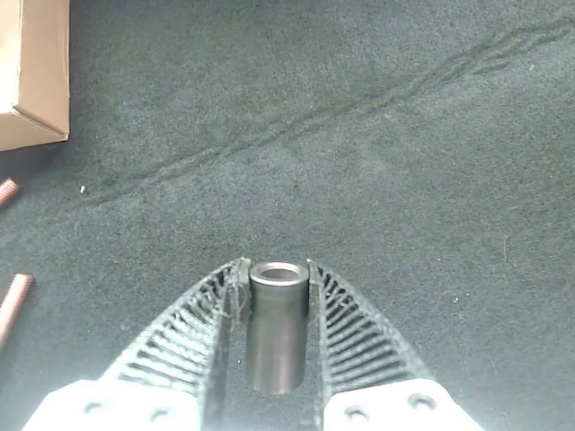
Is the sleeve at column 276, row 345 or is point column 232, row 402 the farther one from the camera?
point column 232, row 402

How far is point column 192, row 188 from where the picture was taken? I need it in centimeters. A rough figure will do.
23

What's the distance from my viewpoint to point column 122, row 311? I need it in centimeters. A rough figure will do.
22

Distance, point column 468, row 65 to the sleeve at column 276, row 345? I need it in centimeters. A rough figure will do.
17

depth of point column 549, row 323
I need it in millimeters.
181

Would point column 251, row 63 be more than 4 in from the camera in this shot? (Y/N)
Y

